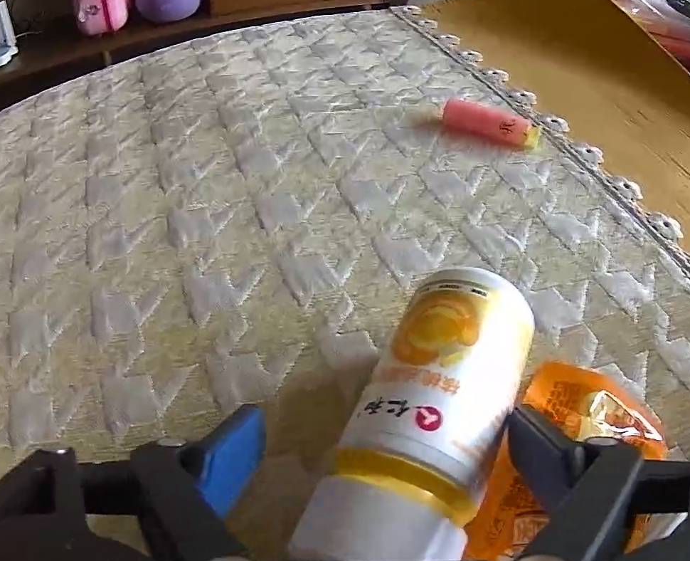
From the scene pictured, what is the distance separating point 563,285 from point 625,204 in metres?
0.083

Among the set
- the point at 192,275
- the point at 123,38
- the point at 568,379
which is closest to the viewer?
the point at 568,379

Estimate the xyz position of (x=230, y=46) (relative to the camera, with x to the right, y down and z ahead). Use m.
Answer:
(-0.094, -0.187, 0.393)

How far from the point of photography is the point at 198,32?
130.1cm

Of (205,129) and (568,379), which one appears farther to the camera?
(205,129)

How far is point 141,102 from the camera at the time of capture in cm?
33.6

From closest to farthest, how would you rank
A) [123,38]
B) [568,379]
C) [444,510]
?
[444,510]
[568,379]
[123,38]

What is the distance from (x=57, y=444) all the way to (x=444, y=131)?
26.6 cm

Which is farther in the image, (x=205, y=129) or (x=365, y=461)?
(x=205, y=129)

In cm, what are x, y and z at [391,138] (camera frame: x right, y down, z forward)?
(2.7, -8.3, 30.4)

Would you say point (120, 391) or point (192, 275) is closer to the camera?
point (120, 391)

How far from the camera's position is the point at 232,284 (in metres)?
0.229

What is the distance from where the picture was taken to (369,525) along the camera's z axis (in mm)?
120

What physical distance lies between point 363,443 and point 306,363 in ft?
0.227

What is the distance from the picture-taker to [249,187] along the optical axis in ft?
0.896

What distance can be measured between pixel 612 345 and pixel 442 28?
1.107 ft

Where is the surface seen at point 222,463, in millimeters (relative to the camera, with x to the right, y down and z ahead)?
(-28, 40, 111)

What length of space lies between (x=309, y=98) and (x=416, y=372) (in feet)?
0.772

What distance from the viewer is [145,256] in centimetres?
24.0

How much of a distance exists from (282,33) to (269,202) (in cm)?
22.2

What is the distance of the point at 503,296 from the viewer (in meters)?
0.169

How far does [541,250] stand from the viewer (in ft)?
0.802

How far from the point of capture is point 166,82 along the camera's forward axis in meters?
0.350
